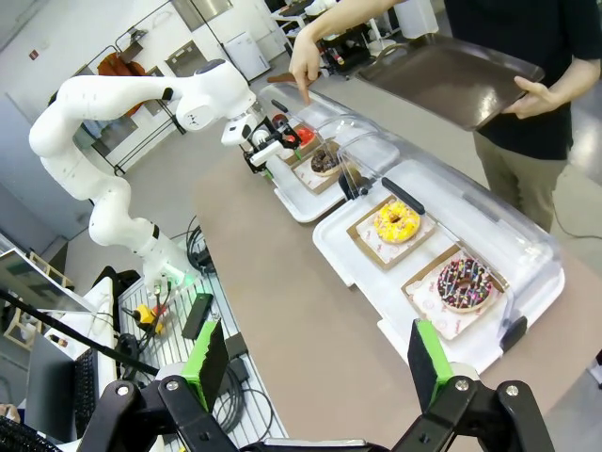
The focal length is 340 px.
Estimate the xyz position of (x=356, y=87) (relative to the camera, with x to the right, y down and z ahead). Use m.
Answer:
(0.451, -1.314, 2.867)

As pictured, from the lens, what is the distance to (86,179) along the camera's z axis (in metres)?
0.814

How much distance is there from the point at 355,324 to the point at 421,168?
371mm

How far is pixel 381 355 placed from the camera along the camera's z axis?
544mm

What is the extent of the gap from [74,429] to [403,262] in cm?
110.5

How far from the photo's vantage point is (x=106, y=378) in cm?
85.6

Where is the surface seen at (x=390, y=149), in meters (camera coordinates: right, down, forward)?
(0.200, -0.197, 0.772)

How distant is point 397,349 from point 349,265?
204 mm

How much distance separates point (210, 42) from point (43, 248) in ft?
11.432

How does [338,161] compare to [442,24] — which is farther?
[442,24]

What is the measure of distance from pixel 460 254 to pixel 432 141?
1.676 metres

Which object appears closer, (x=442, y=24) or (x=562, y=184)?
(x=562, y=184)

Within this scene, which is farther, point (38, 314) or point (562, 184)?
point (562, 184)

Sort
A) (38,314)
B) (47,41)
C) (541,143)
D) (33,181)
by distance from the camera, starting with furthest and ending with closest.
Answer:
(33,181) → (47,41) → (541,143) → (38,314)

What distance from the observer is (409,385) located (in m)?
0.492

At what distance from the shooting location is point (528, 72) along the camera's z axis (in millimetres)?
498

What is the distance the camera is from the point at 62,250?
12.251ft

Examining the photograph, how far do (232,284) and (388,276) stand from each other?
37.6 cm

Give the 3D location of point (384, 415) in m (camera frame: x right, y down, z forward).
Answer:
(0.124, 0.289, 0.480)

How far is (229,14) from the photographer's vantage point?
344.2 centimetres

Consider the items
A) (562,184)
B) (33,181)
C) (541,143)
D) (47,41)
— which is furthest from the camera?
(33,181)

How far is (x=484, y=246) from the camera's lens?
55.9cm

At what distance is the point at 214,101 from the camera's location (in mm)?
697
